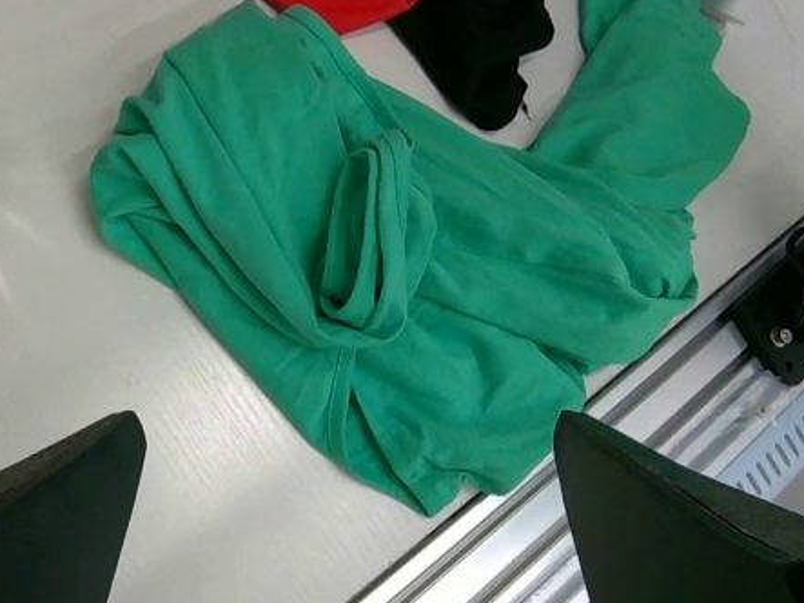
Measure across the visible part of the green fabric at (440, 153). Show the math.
Actual size ≈ 27.2 cm
Opposite edges: (295, 9), (642, 353)
Apparent size = √((642 - 295)² + (353 - 9)²) = 489 px
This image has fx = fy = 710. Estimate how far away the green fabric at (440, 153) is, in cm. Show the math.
Distance = focal length × actual size / apparent size = 710 × 27.2 / 489 = 39.5 cm
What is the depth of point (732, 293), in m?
0.493
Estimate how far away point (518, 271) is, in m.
0.395
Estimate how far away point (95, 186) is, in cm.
34.9
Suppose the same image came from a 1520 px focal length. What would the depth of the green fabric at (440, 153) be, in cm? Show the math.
Distance = focal length × actual size / apparent size = 1520 × 27.2 / 489 = 84.5 cm
